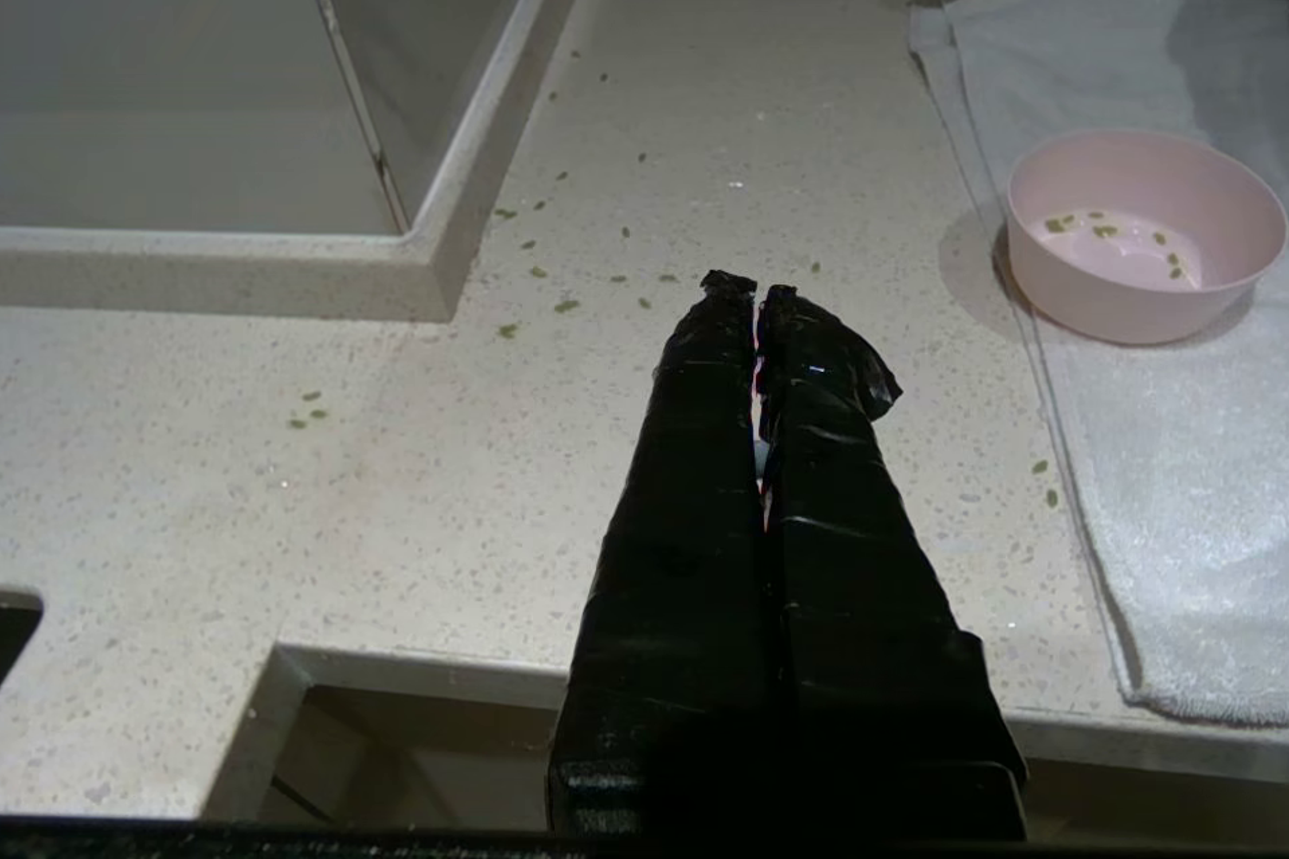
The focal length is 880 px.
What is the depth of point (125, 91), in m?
0.377
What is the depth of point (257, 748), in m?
0.326
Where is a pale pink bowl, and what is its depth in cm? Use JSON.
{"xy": [1148, 226], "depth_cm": 45.4}
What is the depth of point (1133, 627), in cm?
31.7
